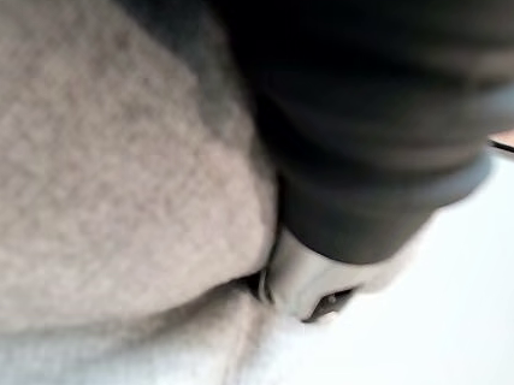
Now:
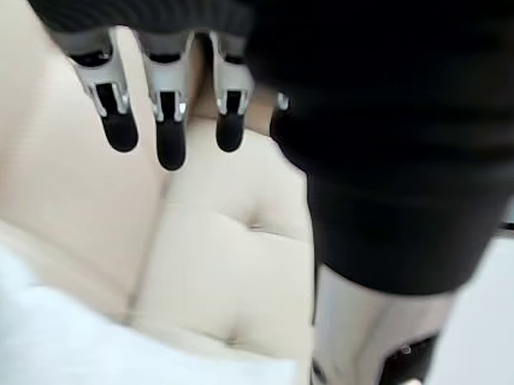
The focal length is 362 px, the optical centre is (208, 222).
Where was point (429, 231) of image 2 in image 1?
on the gripper
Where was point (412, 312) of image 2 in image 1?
moved
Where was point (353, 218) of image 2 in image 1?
on the gripper
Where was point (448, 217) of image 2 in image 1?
on the gripper
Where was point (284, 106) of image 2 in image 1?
on the gripper
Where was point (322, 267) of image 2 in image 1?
on the gripper
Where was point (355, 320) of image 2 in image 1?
on the gripper
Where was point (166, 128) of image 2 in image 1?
moved
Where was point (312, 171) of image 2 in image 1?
on the gripper
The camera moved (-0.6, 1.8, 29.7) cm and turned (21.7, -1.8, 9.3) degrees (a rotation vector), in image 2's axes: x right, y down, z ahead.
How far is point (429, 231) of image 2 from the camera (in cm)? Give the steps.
In image 1: it moves with the camera, so can't triangulate
Depth: about 5.6 cm
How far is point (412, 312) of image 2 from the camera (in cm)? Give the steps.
In image 1: it moved, so can't triangulate
Depth: about 6.6 cm
